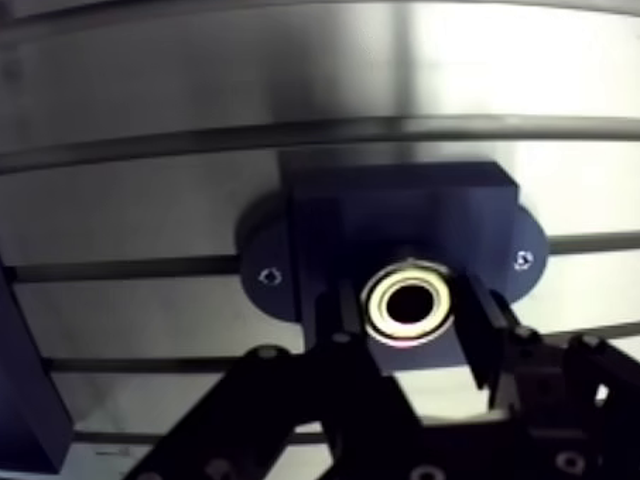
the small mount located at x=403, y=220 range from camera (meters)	0.17
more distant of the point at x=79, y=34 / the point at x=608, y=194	point at x=608, y=194
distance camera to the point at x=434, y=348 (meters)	0.19
